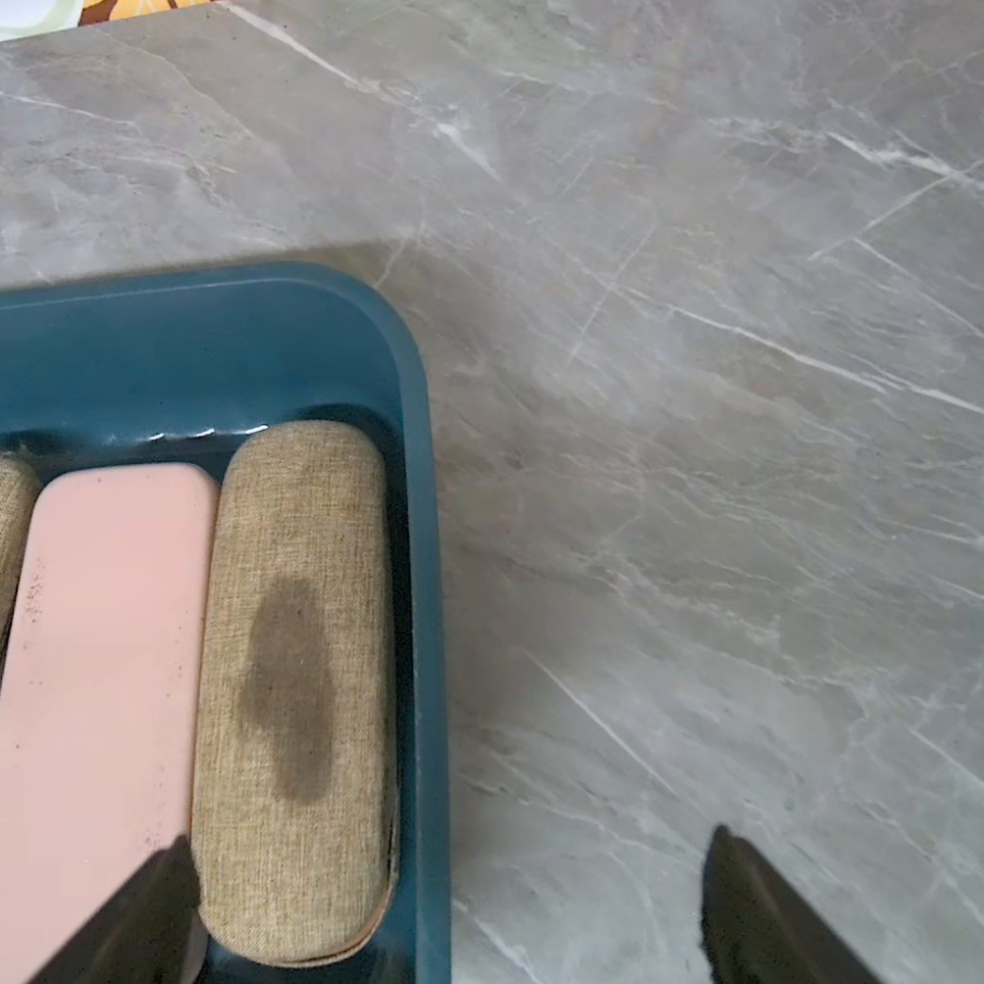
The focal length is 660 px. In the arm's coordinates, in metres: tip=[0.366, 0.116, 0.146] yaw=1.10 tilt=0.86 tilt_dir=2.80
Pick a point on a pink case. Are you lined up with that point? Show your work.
Pink case: pixel (98, 700)
Where the gripper would land if lowered straight down: (492, 838)
Offset right in the image: about -0.125 m
Offset up in the image: about 0.037 m
Image right, in the arm's axes = (cos(yaw), sin(yaw)) = (cos(1.10), sin(1.10)) = (0.454, 0.891)
Image up, in the arm's axes = (-sin(yaw), cos(yaw)) = (-0.891, 0.454)
Move = offset right * image right + offset up * image up = -0.125 * (0.454, 0.891) + 0.037 * (-0.891, 0.454) = (-0.090, -0.095) m
Target = tip + move = (0.366, 0.116) + (-0.090, -0.095) = (0.276, 0.021) m
Distance to move = sqrt((-0.090)^2 + (-0.095)^2) = 0.131 m
Lined up (within 0.02 m)? 0.131 >= 0.02, so no
